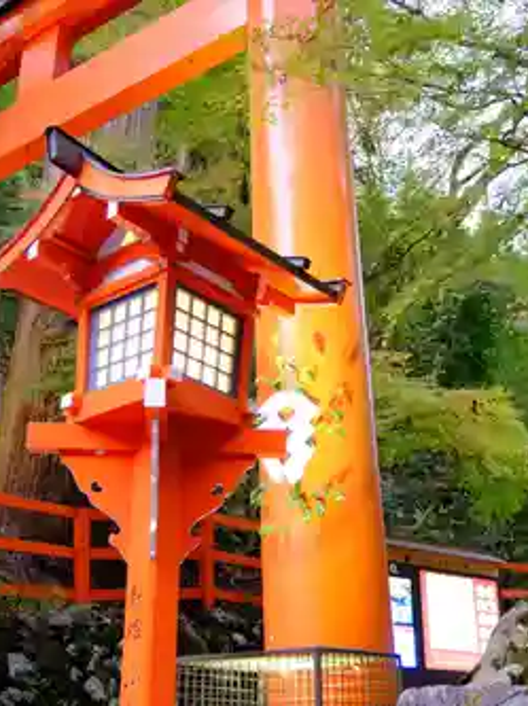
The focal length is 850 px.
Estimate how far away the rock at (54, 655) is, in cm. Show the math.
Edge pixels: (35, 655), (69, 655)
Physical size ~ 31.2 cm
Size in pixels = 69 - 35 = 34 px
Distance from the camera = focal length * physical size / size in pixels = 850 * 31.2 / 34 = 780.0 cm
